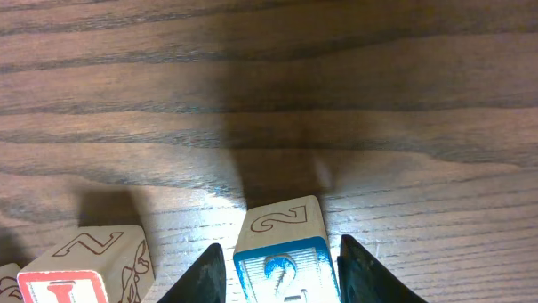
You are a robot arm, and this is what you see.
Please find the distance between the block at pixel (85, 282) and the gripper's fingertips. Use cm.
6 centimetres
